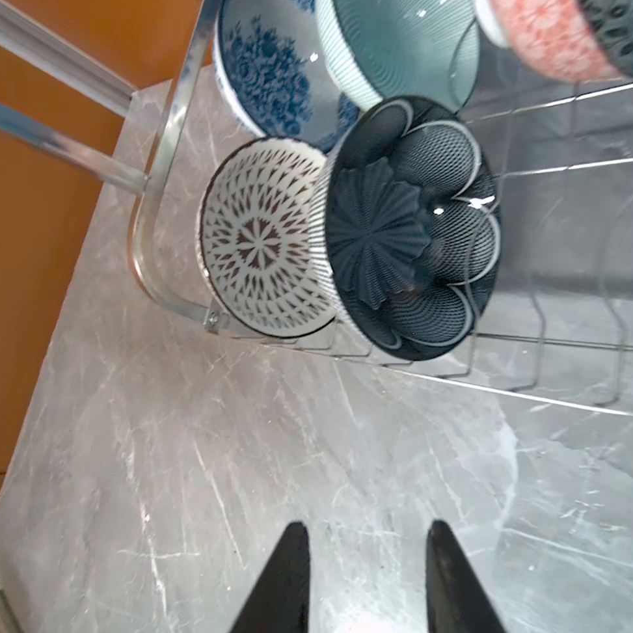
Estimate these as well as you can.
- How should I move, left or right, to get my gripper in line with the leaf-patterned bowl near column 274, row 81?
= left
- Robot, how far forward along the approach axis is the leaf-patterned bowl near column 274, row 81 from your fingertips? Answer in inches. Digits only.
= 12.3
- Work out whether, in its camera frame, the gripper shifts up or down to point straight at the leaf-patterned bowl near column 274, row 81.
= up
